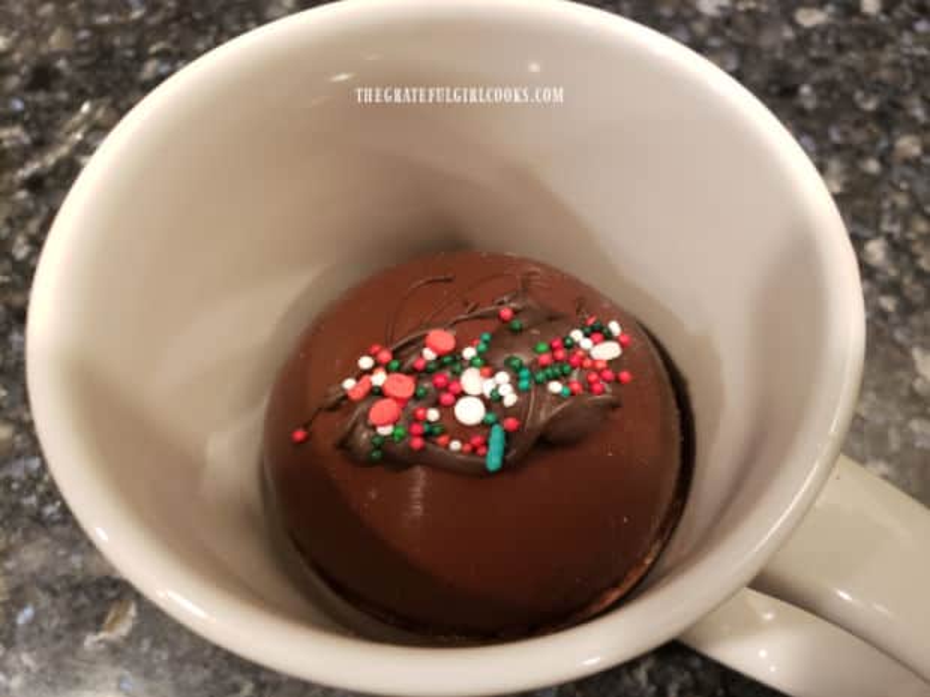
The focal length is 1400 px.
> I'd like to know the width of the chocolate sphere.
60 millimetres.
